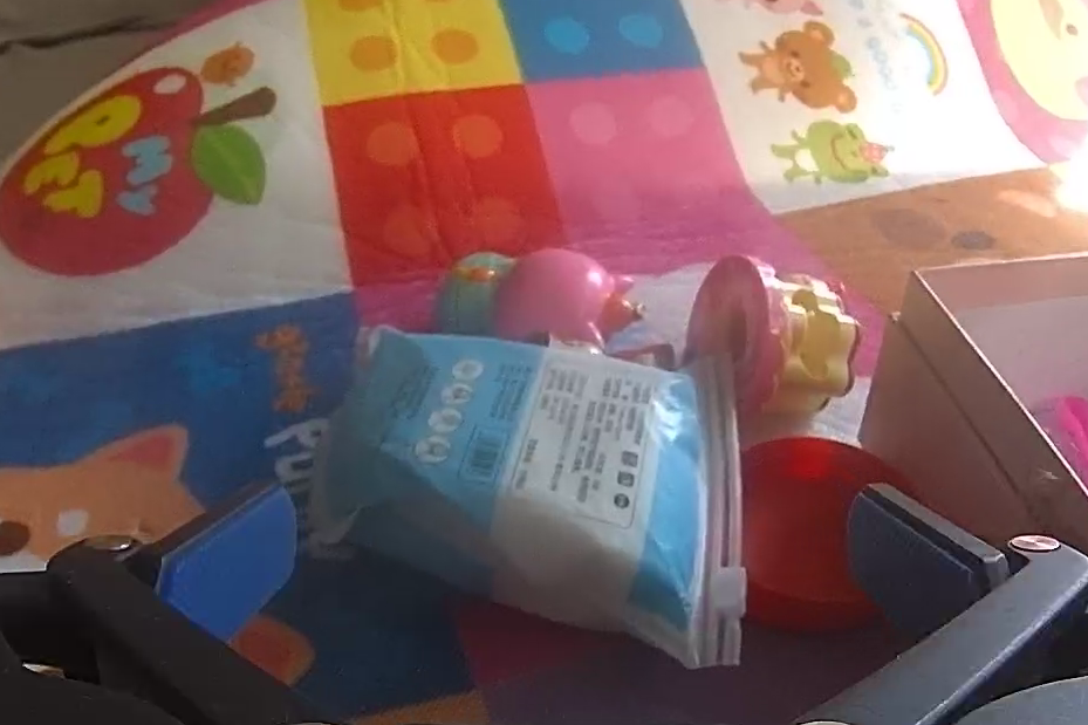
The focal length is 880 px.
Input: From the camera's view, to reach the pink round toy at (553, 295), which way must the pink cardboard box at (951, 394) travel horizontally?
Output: left
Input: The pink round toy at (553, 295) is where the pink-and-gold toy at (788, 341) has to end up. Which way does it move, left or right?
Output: left
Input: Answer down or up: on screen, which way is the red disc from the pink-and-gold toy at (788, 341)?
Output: down
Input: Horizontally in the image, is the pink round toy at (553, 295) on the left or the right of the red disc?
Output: left
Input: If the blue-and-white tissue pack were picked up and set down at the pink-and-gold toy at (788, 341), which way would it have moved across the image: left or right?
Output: right
